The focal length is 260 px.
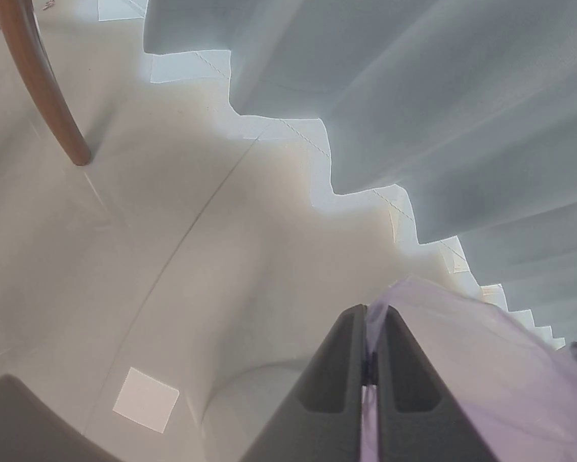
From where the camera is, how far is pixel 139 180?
0.34m

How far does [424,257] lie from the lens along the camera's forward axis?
1.760ft

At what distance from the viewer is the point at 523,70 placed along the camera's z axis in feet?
0.40

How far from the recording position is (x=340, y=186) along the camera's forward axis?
39.4 centimetres

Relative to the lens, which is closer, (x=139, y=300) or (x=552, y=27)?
(x=552, y=27)

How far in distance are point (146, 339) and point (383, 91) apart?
40.1 cm

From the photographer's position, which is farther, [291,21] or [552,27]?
[291,21]

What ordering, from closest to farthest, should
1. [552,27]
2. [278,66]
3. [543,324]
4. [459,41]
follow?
[552,27]
[459,41]
[278,66]
[543,324]

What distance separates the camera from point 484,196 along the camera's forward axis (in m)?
0.31

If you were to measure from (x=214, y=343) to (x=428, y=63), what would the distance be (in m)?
0.41

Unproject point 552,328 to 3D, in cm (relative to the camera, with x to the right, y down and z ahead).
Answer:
(85.0, 40.1, 59.3)

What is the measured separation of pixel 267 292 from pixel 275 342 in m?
0.07

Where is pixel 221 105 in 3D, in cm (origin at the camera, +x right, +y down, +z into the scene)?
(-11.9, -20.0, 40.8)

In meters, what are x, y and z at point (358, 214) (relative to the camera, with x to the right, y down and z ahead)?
(0.131, -0.029, 0.484)

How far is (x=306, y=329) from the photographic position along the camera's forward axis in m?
0.40

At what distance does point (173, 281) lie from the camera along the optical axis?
33.5cm

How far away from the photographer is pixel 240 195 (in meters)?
0.40

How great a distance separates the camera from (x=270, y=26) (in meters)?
0.21

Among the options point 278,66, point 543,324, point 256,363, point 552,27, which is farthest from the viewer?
point 543,324

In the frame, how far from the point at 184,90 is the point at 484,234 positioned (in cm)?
61.8

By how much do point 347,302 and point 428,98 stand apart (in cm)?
34.2

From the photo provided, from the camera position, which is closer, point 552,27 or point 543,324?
point 552,27

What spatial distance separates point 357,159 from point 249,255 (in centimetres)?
20.1
